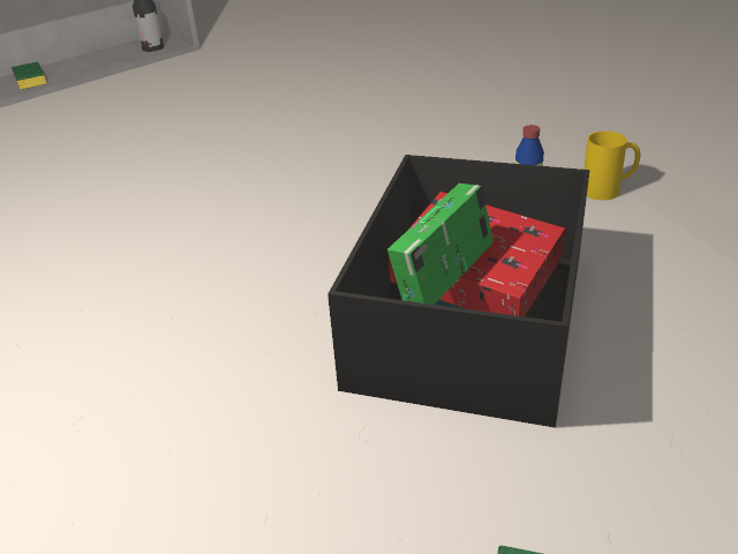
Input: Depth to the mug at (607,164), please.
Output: 56 inches
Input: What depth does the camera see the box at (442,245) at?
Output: 41 inches
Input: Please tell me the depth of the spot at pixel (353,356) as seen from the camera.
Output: 41 inches
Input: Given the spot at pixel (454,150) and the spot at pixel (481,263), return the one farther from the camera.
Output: The spot at pixel (454,150)
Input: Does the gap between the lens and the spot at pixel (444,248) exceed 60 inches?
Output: No
